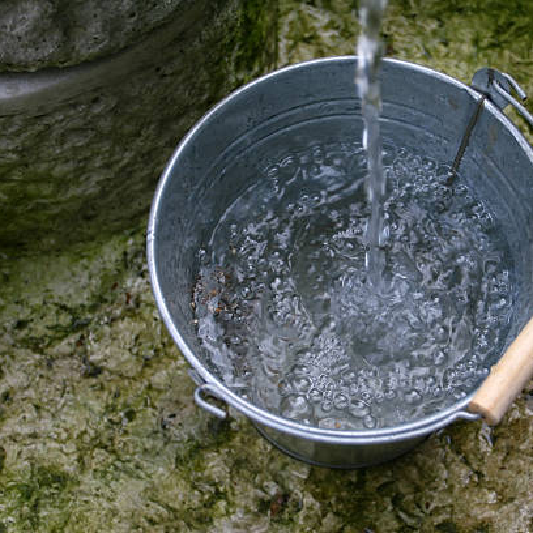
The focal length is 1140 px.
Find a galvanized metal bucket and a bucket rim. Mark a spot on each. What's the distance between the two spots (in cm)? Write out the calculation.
Galvanized metal bucket: pixel (403, 124), depth ≈ 94.5 cm
Bucket rim: pixel (260, 412), depth ≈ 75.2 cm
Difference in the image plane ≈ 23.4 cm
Depth difference = 94.5 − 75.2 = 19.3 cm
Distance = √(difference in the image plane² + depth difference²) = √(23.4² + 19.3²) = 30.3 cm
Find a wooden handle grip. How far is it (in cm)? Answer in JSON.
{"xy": [523, 357], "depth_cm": 74.6}
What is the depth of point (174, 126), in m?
0.95
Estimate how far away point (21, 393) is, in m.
0.95
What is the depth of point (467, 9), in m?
1.07
